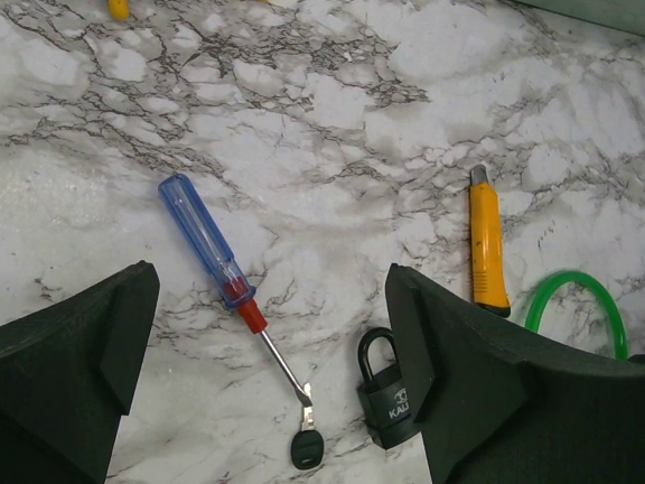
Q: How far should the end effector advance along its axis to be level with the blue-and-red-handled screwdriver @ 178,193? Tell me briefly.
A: About 111 mm.
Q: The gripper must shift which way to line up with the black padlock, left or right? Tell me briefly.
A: Right, that's it.
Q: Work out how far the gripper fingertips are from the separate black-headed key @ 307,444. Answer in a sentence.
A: It measures 237 mm.
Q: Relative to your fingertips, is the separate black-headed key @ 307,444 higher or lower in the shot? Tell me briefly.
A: The separate black-headed key @ 307,444 is lower in the shot.
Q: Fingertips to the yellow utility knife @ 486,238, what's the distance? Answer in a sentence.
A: Distance is 310 mm.
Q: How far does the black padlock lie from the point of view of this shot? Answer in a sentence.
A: It's roughly 339 mm from the lens.
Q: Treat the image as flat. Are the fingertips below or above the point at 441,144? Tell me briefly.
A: In the image, the fingertips are below the point at 441,144.
